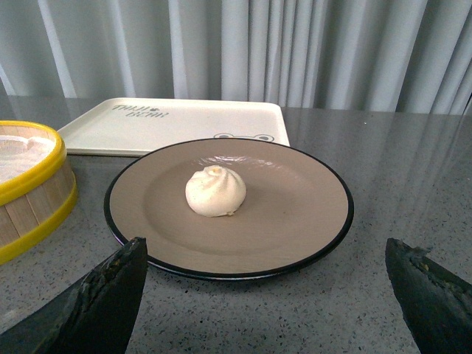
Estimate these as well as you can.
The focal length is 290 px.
- From fingertips to the plate at (296, 213), what's the distance? In inches, please.
- 7.3 inches
